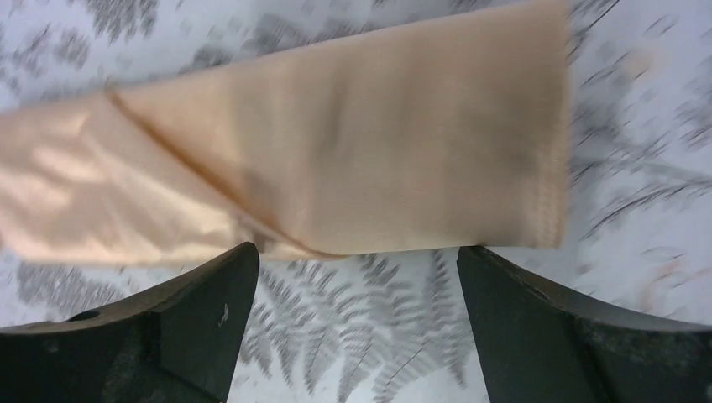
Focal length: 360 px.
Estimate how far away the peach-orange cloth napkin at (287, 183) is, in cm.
14.9
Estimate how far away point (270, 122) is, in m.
0.146
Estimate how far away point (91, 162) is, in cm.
16.6
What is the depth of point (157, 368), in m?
0.077
